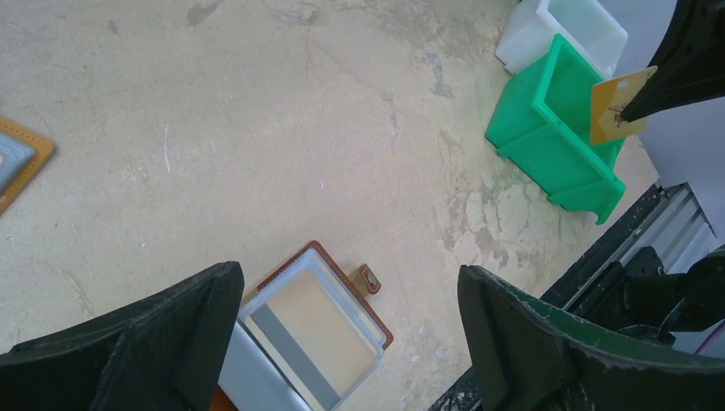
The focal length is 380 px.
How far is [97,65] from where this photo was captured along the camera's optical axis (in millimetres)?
266

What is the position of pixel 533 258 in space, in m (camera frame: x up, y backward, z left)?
(-0.058, -0.413, -0.188)

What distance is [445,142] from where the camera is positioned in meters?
0.397

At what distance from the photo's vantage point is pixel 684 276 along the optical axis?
1.306 feet

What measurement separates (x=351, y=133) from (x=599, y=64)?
0.395 metres

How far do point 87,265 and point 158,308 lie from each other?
0.182 meters

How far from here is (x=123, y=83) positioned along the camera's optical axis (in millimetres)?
271

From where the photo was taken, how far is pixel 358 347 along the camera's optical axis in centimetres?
27.6

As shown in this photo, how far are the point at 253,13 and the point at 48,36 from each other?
0.150 m

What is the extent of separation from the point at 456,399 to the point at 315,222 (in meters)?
0.196

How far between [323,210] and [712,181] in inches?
25.33

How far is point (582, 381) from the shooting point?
0.206 feet

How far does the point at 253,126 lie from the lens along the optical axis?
1.004 ft

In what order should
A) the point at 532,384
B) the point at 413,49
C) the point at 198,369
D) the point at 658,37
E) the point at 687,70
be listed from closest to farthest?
the point at 532,384
the point at 198,369
the point at 687,70
the point at 413,49
the point at 658,37

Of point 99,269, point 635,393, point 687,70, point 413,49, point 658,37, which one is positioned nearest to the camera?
point 635,393

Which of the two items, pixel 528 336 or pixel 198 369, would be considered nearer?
pixel 528 336

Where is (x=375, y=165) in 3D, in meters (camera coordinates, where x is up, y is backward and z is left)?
(0.036, -0.350, -0.012)

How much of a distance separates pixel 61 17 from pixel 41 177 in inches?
4.60

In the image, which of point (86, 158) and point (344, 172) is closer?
point (86, 158)

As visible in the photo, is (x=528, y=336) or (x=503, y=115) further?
(x=503, y=115)

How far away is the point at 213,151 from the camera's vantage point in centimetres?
28.6

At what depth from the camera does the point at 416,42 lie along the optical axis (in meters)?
0.418

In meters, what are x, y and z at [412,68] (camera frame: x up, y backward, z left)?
(0.146, -0.406, -0.054)
